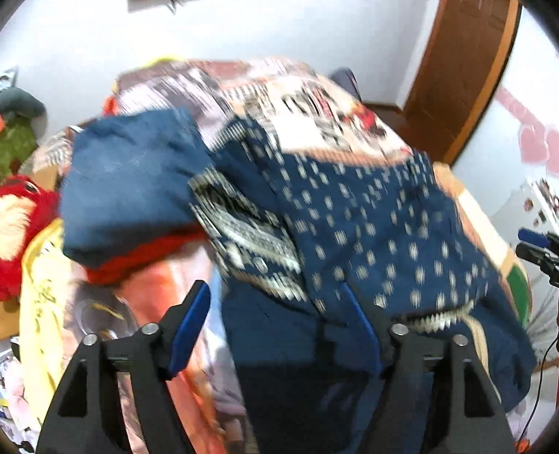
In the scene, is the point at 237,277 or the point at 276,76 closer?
the point at 237,277

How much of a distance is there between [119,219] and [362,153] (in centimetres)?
42.4

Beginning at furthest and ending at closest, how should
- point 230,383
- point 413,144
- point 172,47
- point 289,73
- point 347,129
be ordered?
point 413,144 > point 172,47 > point 289,73 > point 347,129 > point 230,383

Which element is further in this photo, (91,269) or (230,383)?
(91,269)

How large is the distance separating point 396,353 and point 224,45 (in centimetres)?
150.3

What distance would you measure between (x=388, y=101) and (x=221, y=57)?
166.4 cm

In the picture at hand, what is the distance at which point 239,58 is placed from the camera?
110.4 centimetres

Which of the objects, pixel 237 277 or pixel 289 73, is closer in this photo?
pixel 237 277

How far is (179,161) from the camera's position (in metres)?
0.264

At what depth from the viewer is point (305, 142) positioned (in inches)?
15.34

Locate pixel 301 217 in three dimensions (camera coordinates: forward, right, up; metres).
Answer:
(0.242, 0.024, 0.010)

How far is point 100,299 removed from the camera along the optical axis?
21.3 centimetres

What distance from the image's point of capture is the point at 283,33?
103.8 cm

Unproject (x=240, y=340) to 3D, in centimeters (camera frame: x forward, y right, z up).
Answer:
(18.8, -3.5, -10.5)

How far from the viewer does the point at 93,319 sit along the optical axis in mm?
186

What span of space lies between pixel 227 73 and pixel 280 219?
22.82 inches

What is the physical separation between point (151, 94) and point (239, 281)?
0.491 meters

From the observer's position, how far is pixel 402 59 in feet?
4.645

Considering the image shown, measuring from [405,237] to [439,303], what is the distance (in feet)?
0.273

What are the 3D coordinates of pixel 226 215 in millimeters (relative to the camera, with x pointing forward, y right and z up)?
(236, -56, 12)

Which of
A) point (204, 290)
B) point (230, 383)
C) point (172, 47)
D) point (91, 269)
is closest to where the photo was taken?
point (204, 290)

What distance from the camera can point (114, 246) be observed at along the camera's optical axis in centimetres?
20.9

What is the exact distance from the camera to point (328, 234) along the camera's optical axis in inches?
8.86
